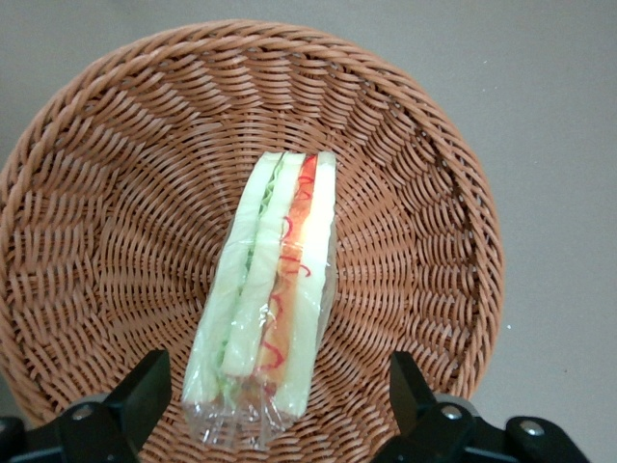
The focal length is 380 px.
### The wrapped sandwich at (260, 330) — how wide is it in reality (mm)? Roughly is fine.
55 millimetres

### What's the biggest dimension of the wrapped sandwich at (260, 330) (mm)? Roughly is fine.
151 millimetres

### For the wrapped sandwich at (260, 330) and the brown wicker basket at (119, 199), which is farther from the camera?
The brown wicker basket

